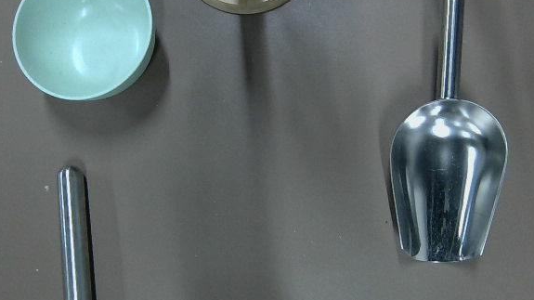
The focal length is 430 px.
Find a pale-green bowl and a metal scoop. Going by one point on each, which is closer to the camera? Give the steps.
Pale-green bowl: at (83, 30), depth: about 44.1 cm
Metal scoop: at (449, 154), depth: about 37.0 cm
Compare the depths: 37.0 < 44.1
Answer: metal scoop
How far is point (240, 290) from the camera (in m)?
0.41
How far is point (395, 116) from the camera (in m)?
0.41
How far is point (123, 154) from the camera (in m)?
0.43
